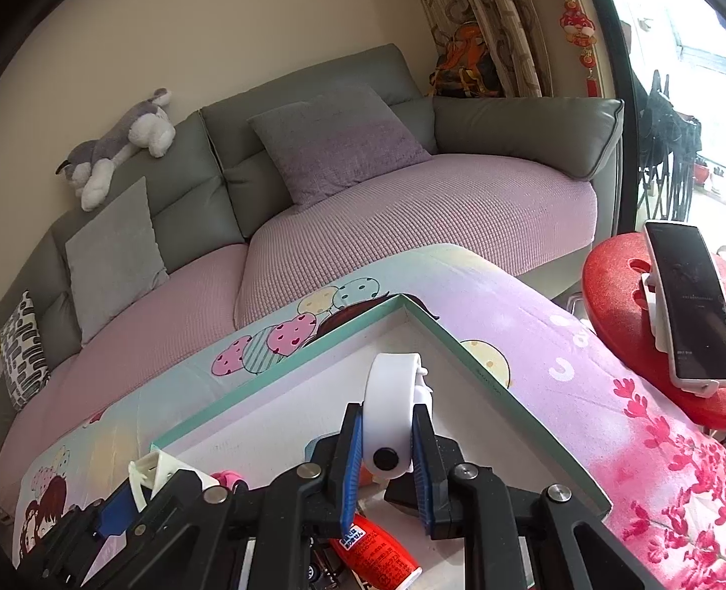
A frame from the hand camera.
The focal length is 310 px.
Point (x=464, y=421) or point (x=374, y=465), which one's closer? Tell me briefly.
Should be point (x=374, y=465).

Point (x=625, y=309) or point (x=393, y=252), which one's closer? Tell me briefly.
Should be point (x=625, y=309).

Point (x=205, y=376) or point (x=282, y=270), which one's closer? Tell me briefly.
Should be point (x=205, y=376).

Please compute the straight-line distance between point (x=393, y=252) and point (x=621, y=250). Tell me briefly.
approx 13.2 inches

